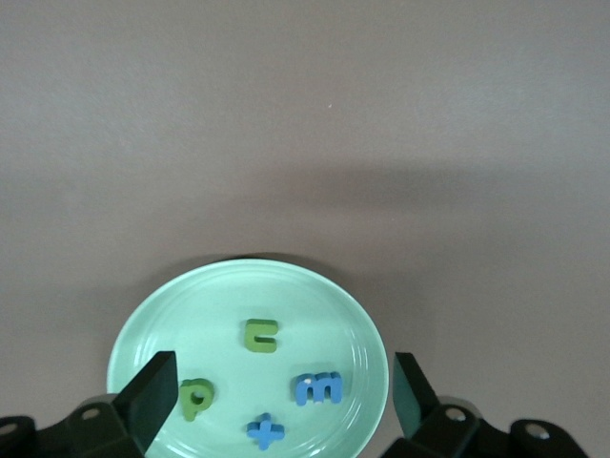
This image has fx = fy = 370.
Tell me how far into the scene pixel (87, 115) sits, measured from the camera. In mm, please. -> 239 mm
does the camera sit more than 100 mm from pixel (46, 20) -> Yes
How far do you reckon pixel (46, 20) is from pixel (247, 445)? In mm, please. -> 328 mm
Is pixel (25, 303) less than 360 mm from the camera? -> Yes
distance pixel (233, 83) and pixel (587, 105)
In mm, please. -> 259 mm
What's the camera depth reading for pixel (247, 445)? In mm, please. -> 295 mm
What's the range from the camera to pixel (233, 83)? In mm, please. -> 244 mm
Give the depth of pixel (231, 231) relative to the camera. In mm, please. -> 265 mm
